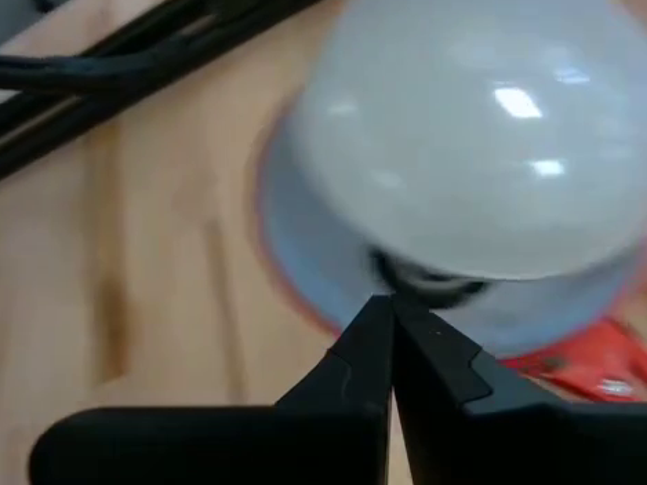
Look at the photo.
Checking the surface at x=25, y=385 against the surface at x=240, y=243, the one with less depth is the surface at x=240, y=243.
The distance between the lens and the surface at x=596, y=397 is 19.6 centimeters.
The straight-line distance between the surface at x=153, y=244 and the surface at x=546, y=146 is 32.7 centimeters.
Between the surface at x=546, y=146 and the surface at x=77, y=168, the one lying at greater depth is the surface at x=77, y=168.
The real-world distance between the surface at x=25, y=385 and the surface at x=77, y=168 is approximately 19.1 centimeters.
